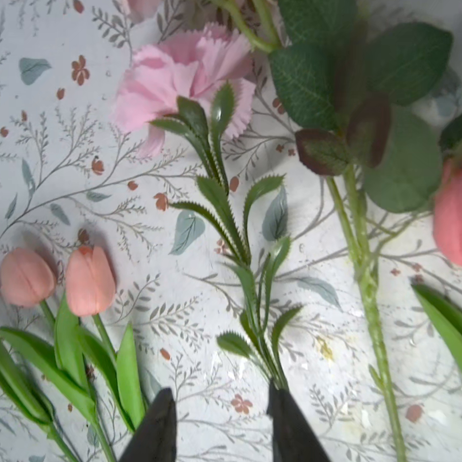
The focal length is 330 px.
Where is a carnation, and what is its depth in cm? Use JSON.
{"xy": [184, 77], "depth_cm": 13.8}
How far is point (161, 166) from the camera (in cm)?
21.1
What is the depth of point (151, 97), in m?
0.147
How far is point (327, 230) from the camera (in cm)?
17.7
